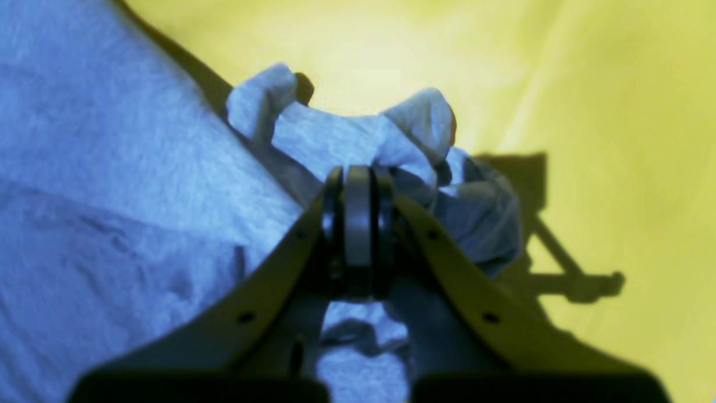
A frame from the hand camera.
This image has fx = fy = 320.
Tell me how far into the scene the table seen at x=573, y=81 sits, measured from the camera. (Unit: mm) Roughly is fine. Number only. 167
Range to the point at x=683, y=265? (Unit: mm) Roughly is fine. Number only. 173
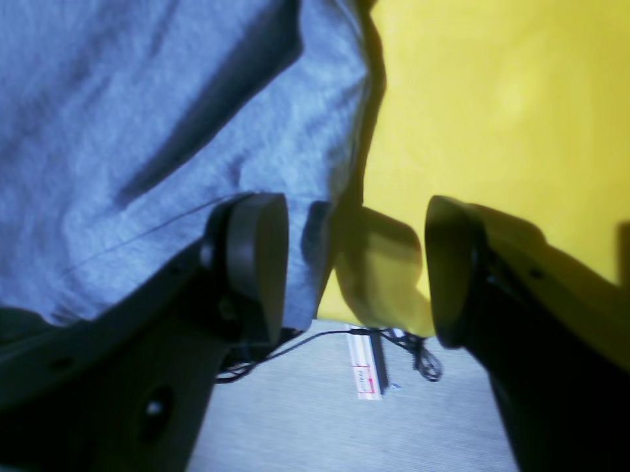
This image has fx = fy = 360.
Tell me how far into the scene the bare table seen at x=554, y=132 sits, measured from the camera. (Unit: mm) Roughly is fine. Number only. 106
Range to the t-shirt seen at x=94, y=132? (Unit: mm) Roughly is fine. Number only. 201
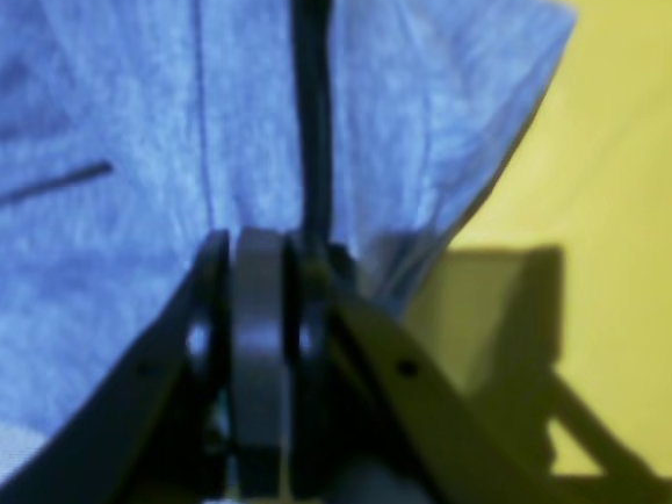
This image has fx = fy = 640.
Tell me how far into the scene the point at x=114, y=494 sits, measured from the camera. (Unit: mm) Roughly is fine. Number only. 61
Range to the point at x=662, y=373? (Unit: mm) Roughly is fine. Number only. 191
